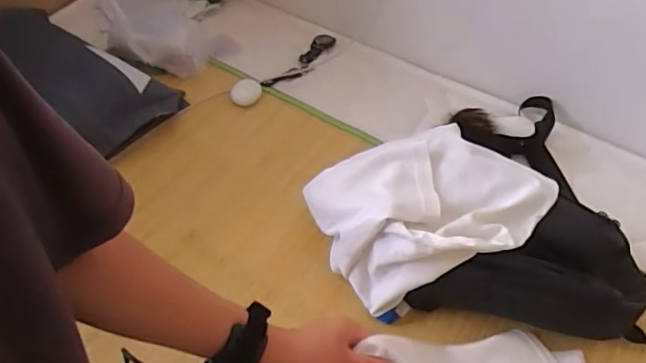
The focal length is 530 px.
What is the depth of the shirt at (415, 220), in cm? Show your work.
Endpoints: (331, 270), (534, 170)
Real size ≈ 29.8 cm
Apparent size = √((534 − 331)² + (270 − 170)²) = 226 px
Depth = focal length × real size / apparent size = 530 × 29.8 / 226 = 69.9 cm
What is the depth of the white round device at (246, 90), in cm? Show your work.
Endpoints: (229, 92), (262, 92)
Real size ≈ 5.9 cm
Apparent size = 262 − 229 = 33 px
Depth = focal length × real size / apparent size = 530 × 5.9 / 33 = 94.8 cm
